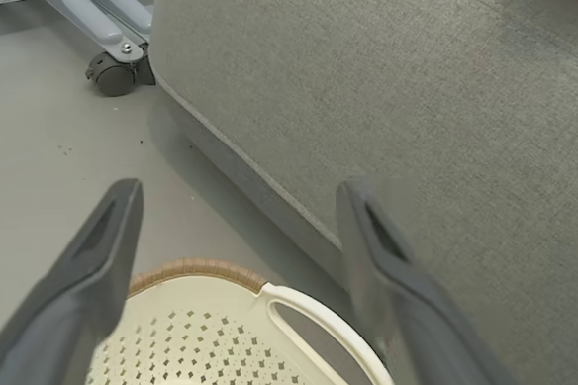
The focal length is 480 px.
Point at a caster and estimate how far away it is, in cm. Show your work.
Position in the image: (112, 73)
Edges: (89, 66), (134, 88)
Span in pixels = sqrt((134 - 89)^2 + (88 - 66)^2) = 50 px
Physical span: about 6.5 cm
Depth = focal length * physical span / span in pixels = 480 * 6.5 / 50 = 62.4 cm
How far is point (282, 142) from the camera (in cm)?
41.1
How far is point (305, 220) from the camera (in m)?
0.43
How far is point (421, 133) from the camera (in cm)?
31.7
